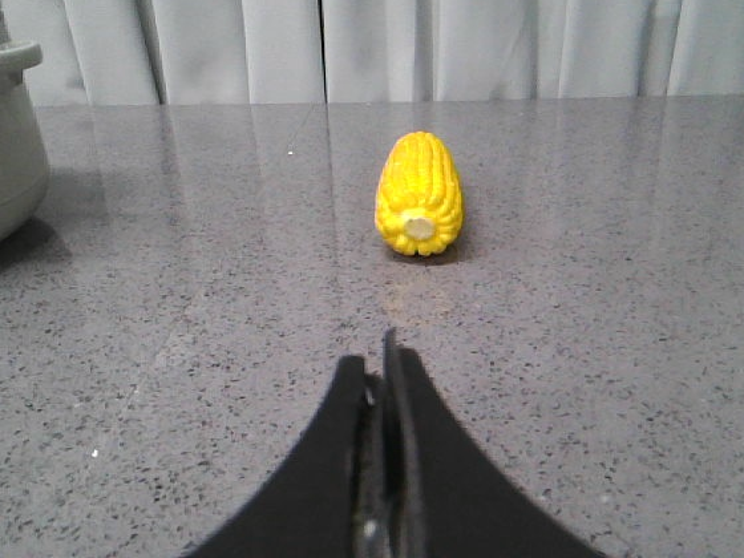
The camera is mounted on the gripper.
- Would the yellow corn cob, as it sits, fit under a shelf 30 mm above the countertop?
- no
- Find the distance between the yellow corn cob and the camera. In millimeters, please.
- 363 mm
